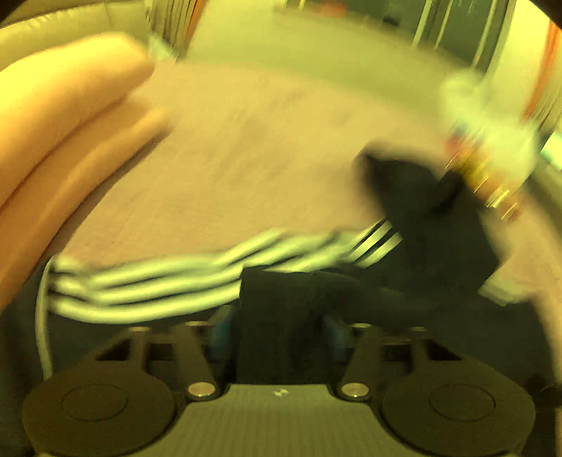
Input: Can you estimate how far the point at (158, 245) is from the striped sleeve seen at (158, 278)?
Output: That's roughly 5.2cm.
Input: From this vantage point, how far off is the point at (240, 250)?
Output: I'd estimate 25.0cm.
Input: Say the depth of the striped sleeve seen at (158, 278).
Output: Around 21.2cm.
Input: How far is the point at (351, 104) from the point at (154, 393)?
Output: Somewhere around 92.5cm.
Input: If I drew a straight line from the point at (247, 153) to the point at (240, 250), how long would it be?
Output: Roughly 21.5cm in a straight line.
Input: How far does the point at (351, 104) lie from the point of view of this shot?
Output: Looks like 76.8cm.
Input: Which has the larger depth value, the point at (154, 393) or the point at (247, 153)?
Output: The point at (247, 153).
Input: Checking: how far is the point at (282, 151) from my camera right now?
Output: 42.7cm from the camera.
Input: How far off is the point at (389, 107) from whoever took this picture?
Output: The depth is 89.9cm.
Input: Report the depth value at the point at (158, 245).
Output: Somewhere near 25.2cm.
